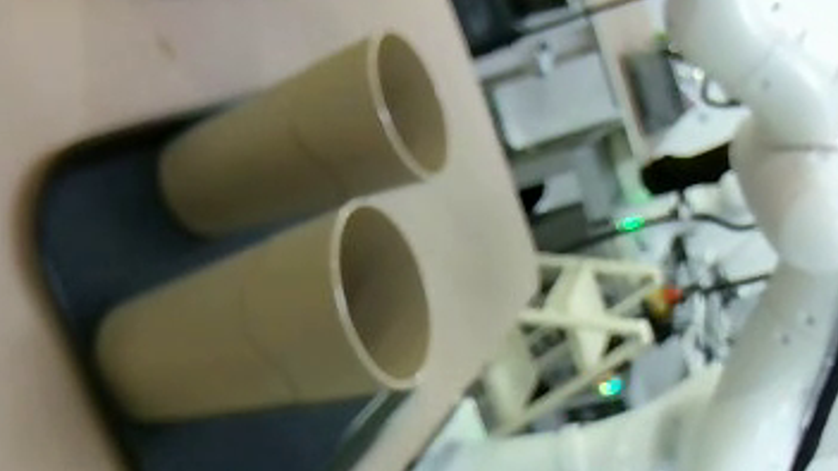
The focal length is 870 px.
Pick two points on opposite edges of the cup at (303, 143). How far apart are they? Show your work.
Real size ≈ 17.1 cm
Endpoints: (162, 196), (437, 93)
Size in pixels = √((437 - 162)² + (196 - 93)²) = 294 px
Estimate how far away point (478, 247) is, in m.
0.93
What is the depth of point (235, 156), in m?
0.46
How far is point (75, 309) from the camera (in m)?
0.42
